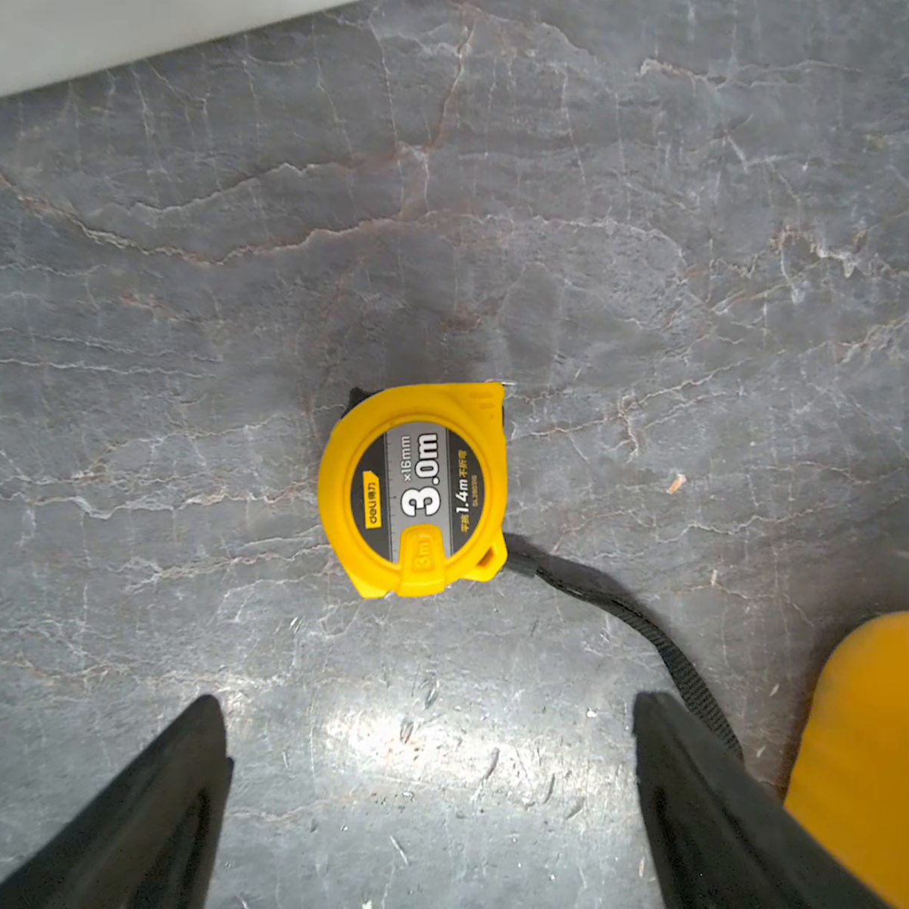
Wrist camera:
The glossy yellow tape measure lies ahead of the gripper tips, along the gripper axis, by 6.7 cm.
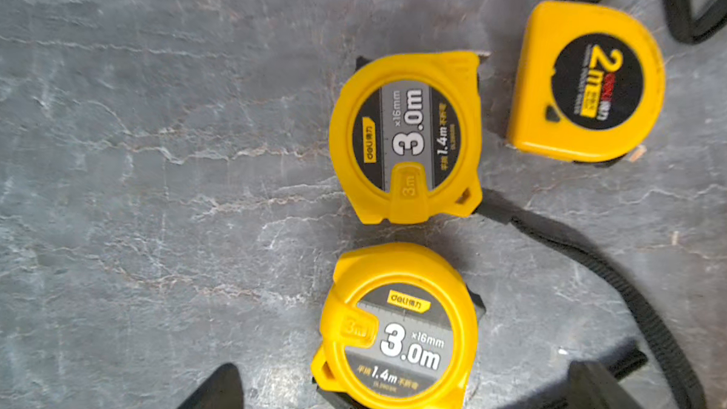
The tape measure seen at (396,354) lies ahead of the gripper tips, along the gripper axis, by 4.2 cm.
